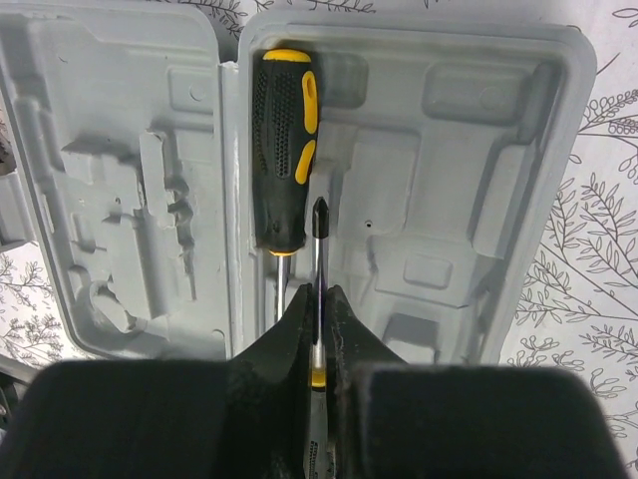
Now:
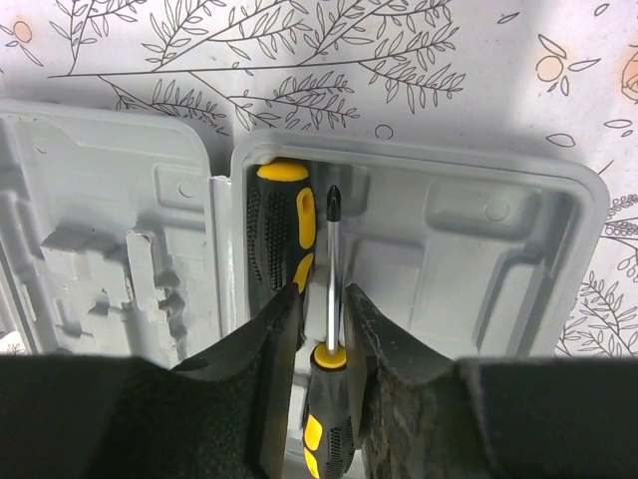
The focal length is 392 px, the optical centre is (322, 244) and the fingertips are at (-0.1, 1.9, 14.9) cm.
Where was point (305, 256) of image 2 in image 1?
[308, 143]
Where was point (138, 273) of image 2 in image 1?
[150, 175]
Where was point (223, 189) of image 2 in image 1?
[231, 77]
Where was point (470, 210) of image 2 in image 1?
[465, 98]
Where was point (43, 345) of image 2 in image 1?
[59, 260]
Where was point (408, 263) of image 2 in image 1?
[404, 150]
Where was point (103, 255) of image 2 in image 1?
[117, 160]
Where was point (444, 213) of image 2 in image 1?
[440, 102]
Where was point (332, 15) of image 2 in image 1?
out of view
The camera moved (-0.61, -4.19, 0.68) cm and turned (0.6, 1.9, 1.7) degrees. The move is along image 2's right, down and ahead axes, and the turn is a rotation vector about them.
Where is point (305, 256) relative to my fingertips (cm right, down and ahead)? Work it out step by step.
Match in image 1: (308, 143)
Lens distortion: small
Corrected for the turn = (308, 143) rotated by (-0.6, -1.9, -1.7) degrees = (292, 148)
Parallax in y = 148 − 256 = -108 px
Pixels from centre = 148 − 244 = -96 px
Depth = (focal length × move down − pixels from centre × move ahead) / parallax = (392 × (-4.19) − (-96) × 0.68) / (-108) = (-1642.48 − (-65.28)) / (-108) = -1577.2 / (-108) = 14.6 cm
Right of the camera = (x − centre x) × depth / focal length = (305 − 322) × 14.6 / 392 = -0.6 cm
Down from the camera = (y − centre y) × depth / focal length = (256 − 244) × 14.6 / 392 = 0.4 cm
Offset = (right, down, depth) − fingertips = (-0.6, 0.4, 14.6) − (-0.1, 1.9, 14.9) = (-0.5, -1.5, -0.3) cm
Would closing now pinch that exact spot? maybe
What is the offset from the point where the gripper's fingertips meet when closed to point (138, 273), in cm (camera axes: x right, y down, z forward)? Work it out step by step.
Match in image 1: (150, 175)
Lens distortion: small
Corrected for the turn = (150, 175) rotated by (-0.6, -1.9, -1.7) degrees = (133, 184)
Parallax in y = 184 − 273 = -89 px
Pixels from centre = 184 − 244 = -60 px
Depth = (focal length × move down − pixels from centre × move ahead) / parallax = (392 × (-4.19) − (-60) × 0.68) / (-89) = (-1642.48 − (-40.8)) / (-89) = -1601.68 / (-89) = 18.0 cm
Right of the camera = (x − centre x) × depth / focal length = (138 − 322) × 18.0 / 392 = -8.4 cm
Down from the camera = (y − centre y) × depth / focal length = (273 − 244) × 18.0 / 392 = 1.3 cm
Offset = (right, down, depth) − fingertips = (-8.4, 1.3, 18.0) − (-0.1, 1.9, 14.9) = (-8.3, -0.6, 3.1) cm
Would closing now pinch that exact spot? no
